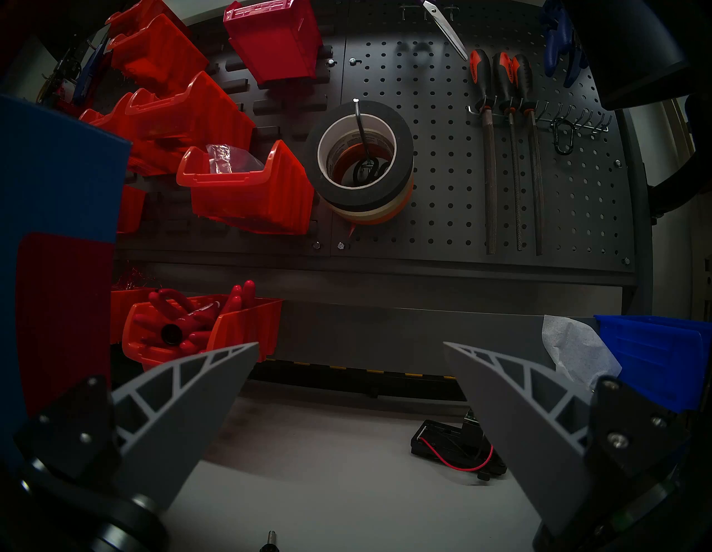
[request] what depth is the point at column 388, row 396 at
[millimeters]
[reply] Roughly 440mm
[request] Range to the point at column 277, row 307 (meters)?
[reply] Roughly 0.344m
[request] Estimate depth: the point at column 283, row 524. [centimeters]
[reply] Roughly 17.6cm
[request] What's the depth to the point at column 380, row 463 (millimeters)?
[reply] Roughly 263mm
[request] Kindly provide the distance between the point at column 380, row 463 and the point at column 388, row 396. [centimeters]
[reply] Roughly 18.0cm
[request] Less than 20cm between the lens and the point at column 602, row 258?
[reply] No
